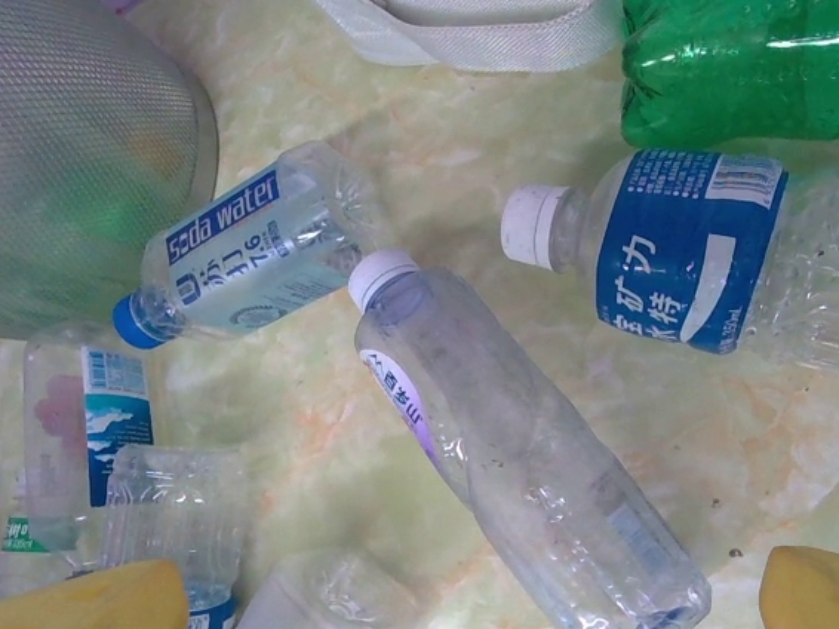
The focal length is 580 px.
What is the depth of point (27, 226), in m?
0.284
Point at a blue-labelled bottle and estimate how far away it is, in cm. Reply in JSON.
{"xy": [679, 245], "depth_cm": 17.0}
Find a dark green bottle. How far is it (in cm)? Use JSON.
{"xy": [768, 60], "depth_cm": 17.1}
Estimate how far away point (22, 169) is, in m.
0.270
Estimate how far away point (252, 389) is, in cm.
32.2
